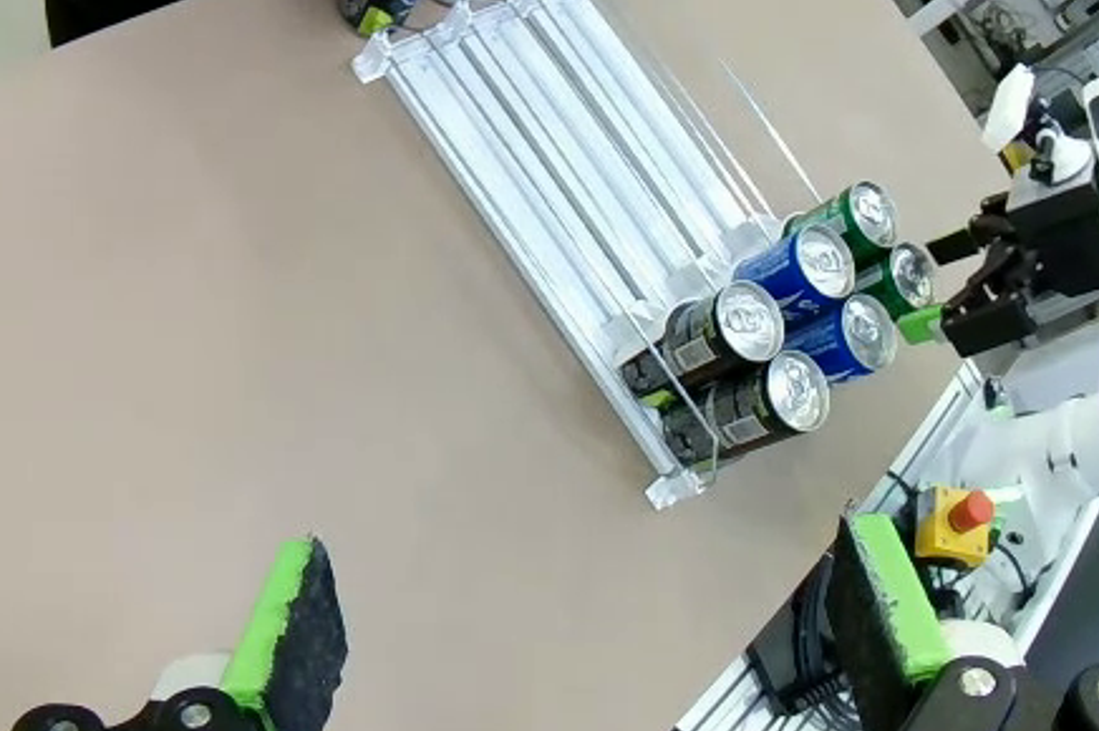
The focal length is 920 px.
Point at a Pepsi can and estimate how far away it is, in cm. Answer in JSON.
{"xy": [805, 268], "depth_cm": 55.5}
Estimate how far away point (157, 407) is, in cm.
48.7
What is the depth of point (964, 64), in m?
2.807
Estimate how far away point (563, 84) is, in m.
0.698
